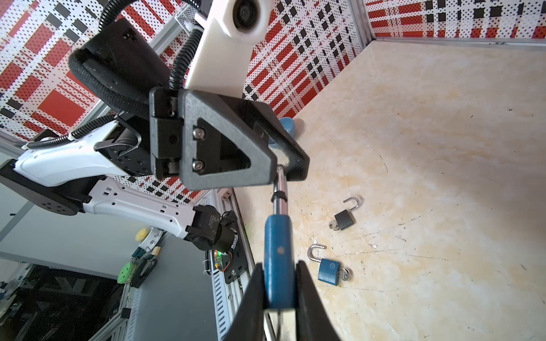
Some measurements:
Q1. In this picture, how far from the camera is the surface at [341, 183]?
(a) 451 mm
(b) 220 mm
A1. (a)

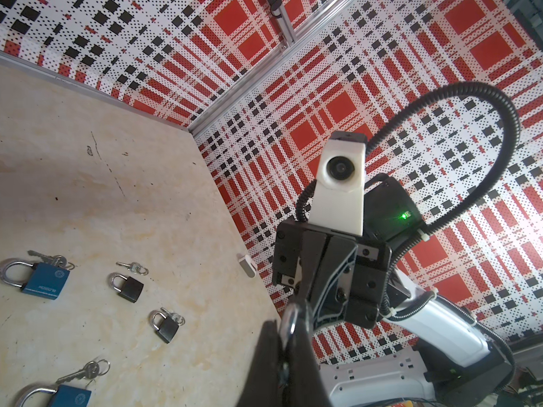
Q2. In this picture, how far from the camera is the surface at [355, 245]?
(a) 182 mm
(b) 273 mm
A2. (a)

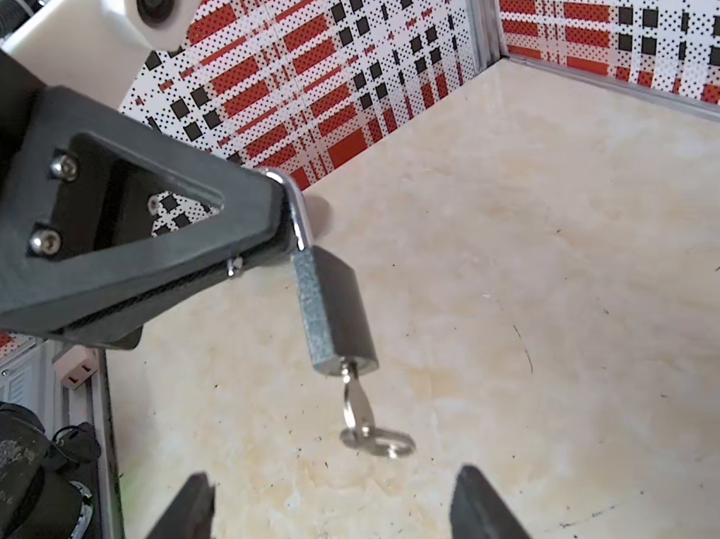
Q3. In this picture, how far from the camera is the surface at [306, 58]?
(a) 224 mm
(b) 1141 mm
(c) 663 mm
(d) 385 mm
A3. (c)

